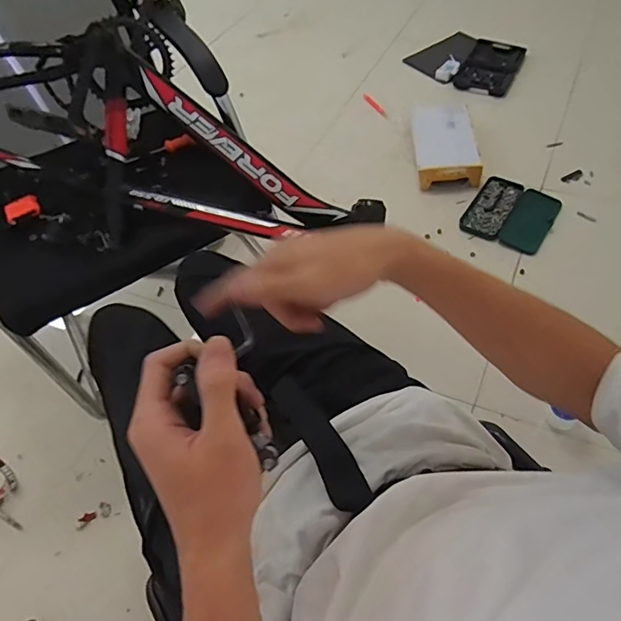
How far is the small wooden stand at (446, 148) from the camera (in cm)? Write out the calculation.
Edge pixels: (428, 106), (428, 190)
Actual size ~ 27.4 cm
Apparent size = 190 - 106 = 84 px
Focal length ~ 480 px
Depth = focal length * actual size / apparent size = 480 * 27.4 / 84 = 156.6 cm
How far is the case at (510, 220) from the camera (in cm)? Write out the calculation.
Edge pixels: (472, 200), (550, 229)
Actual size ~ 25.1 cm
Apparent size = sqrt((550 - 472)**2 + (229 - 200)**2) = 83 px
Depth = focal length * actual size / apparent size = 480 * 25.1 / 83 = 145.2 cm
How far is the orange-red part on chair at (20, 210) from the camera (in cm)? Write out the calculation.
Edge pixels: (4, 216), (40, 203)
Actual size ~ 6.8 cm
Apparent size = sqrt((40 - 4)**2 + (216 - 203)**2) = 38 px
Depth = focal length * actual size / apparent size = 480 * 6.8 / 38 = 85.9 cm
